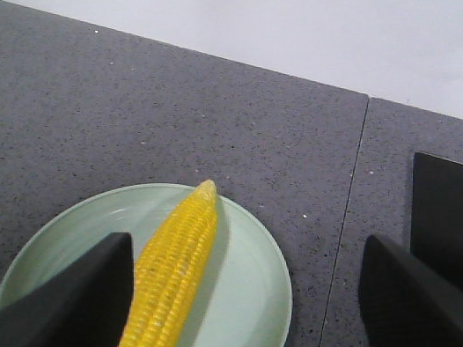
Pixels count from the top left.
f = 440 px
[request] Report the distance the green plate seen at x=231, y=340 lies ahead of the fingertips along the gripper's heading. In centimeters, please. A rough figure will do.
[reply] about 13 cm
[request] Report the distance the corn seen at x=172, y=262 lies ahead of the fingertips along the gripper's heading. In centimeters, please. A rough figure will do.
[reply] about 14 cm
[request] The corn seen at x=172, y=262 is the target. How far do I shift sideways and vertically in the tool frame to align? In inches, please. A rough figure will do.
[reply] left by 2 in / down by 4 in
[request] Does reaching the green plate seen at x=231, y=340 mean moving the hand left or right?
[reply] left
